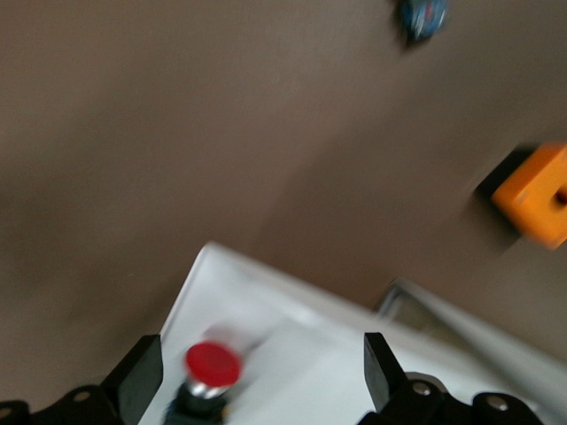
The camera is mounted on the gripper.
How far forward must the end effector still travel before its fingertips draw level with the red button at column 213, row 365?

0.058 metres

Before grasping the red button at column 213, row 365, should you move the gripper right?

no

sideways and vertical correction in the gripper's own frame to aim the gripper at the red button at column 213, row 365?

left 0.036 metres and down 0.048 metres

